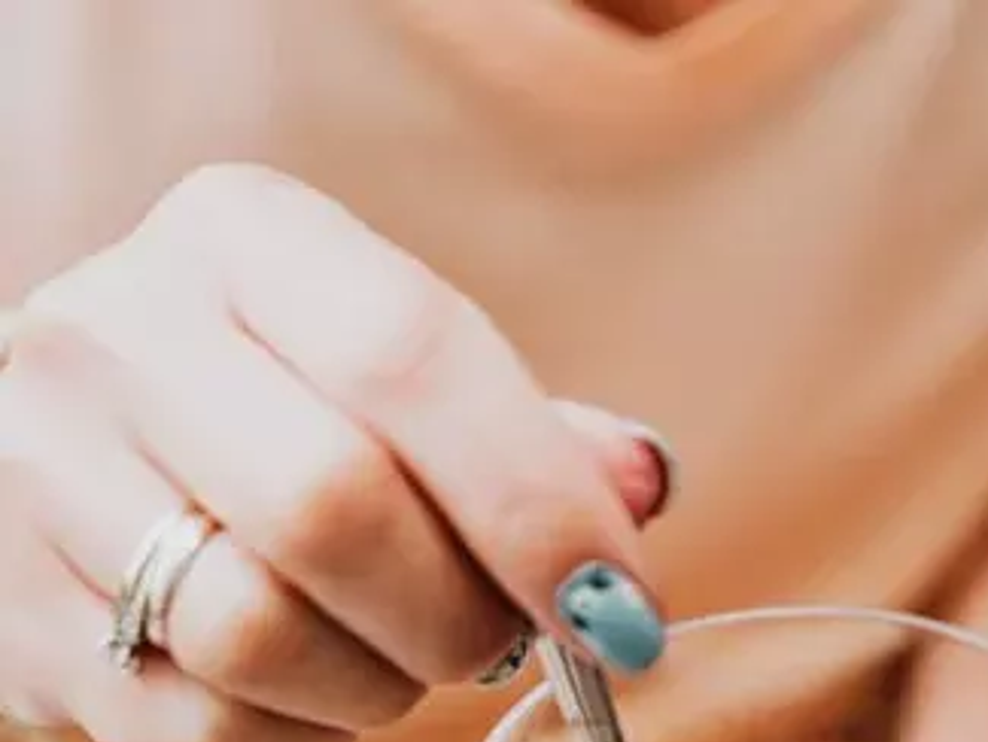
What is the maximum extent of the silver ring located at 156,585? No need to be exact. Around 2 centimeters.
How far back from the lens is the silver ring located at 156,585? No need to be exact. Around 46 centimeters.
